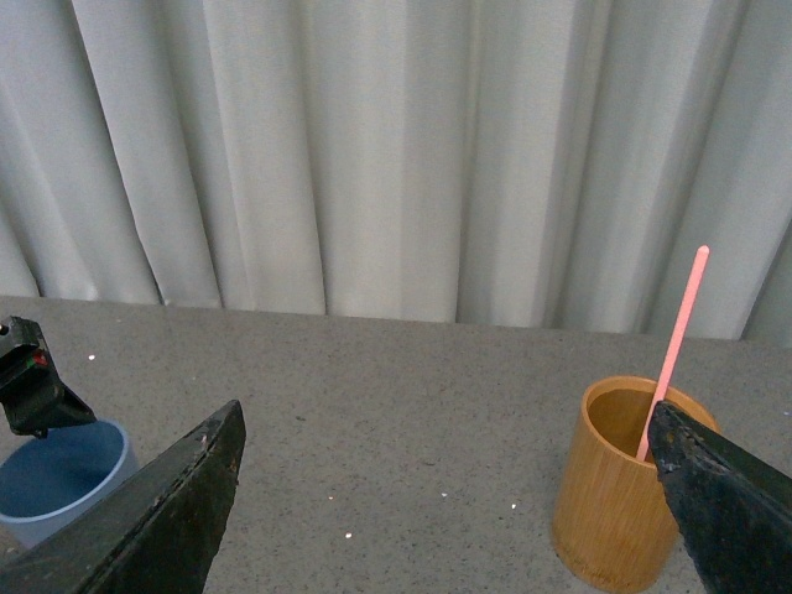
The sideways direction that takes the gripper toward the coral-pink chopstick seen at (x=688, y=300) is right.
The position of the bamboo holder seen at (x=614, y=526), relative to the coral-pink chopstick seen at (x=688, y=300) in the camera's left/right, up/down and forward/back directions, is 2.1 inches left, 5.6 inches down and 0.4 inches back.
